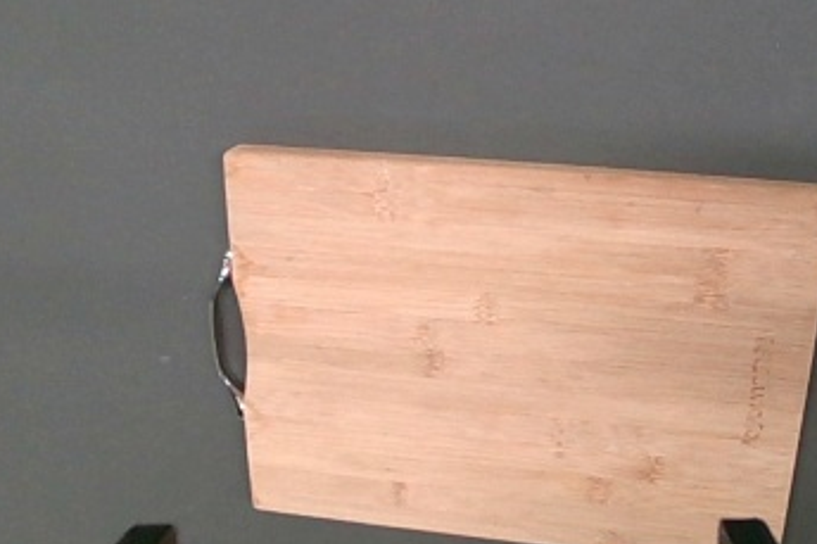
Any idea how wide the cutting board is? (Unit: inches) Round it.
13 inches.
